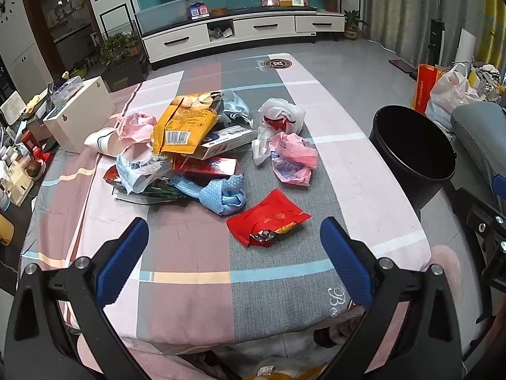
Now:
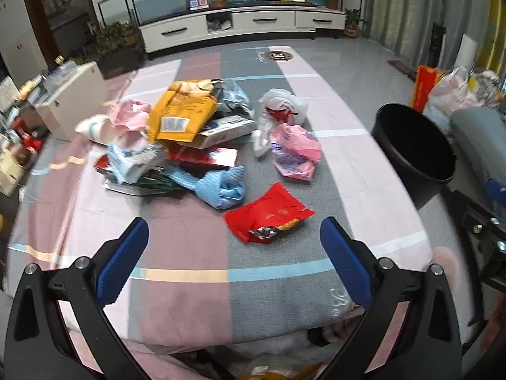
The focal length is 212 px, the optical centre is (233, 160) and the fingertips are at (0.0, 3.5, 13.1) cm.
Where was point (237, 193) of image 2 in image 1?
[238, 199]
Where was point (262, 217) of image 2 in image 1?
[261, 221]
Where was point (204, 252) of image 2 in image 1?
[207, 256]
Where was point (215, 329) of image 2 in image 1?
[218, 327]
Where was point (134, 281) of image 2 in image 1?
[142, 284]
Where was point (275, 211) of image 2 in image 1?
[273, 216]
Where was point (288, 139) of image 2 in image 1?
[285, 147]
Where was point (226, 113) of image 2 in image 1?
[227, 124]
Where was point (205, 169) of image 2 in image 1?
[207, 178]
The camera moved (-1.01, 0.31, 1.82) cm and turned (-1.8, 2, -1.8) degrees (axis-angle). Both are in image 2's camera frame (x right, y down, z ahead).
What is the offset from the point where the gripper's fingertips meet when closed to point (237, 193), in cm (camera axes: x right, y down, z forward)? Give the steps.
Same point in image 1: (238, 199)
Lens distortion: small
Without the rotation = (238, 199) rotated by (1.8, -2, 1.8) degrees = (229, 192)
Shift in x = 229 - 237 = -8 px, too small to triangulate
Depth by eye ≈ 26.2 cm
Right of the camera = (x - centre x) * depth / focal length = (237 - 233) * 26.2 / 212 = 0.5 cm
Down from the camera = (y - centre y) * depth / focal length = (193 - 160) * 26.2 / 212 = 4.1 cm
From the fingertips = (right, down, depth) - fingertips = (0.5, 4.1, 26.2) - (0.0, 3.5, 13.1) = (0.5, 0.6, 13.1) cm
Would closing now pinch that exact spot? no
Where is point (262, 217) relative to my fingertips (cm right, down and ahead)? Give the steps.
Same point in image 1: (261, 221)
Lens distortion: small
Without the rotation = (261, 221) rotated by (1.8, -2, 1.8) degrees = (251, 214)
Shift in x = 251 - 262 = -11 px
Pixels from centre = 251 - 233 = 18 px
Depth = (focal length * move right - pixels from centre * move ahead) / shift = (212 * (-1.01) - 18 * 1.82) / (-11) = (-214.12 - 32.76) / (-11) = -246.88 / (-11) = 22.4 cm
Right of the camera ≈ 3.2 cm
Down from the camera ≈ 6.2 cm
From the fingertips = (right, down, depth) - fingertips = (3.2, 6.2, 22.4) - (0.0, 3.5, 13.1) = (3.2, 2.7, 9.3) cm
Would closing now pinch that exact spot? no
